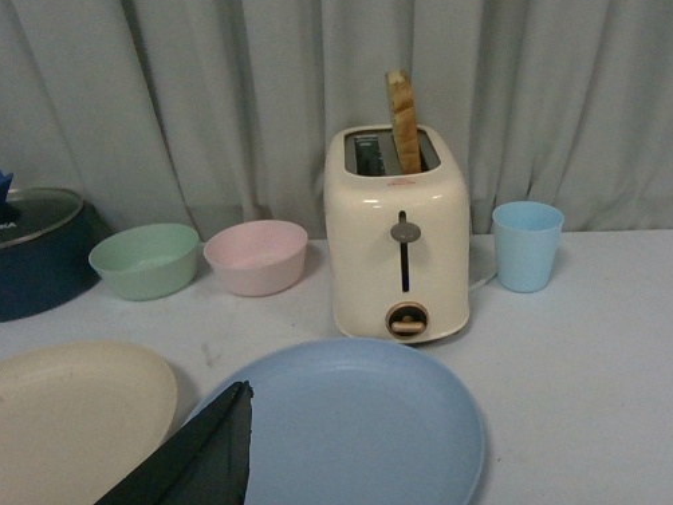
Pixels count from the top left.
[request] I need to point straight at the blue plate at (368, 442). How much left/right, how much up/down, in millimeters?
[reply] left: 38, then down: 255
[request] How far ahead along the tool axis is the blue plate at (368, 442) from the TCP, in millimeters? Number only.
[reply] 211
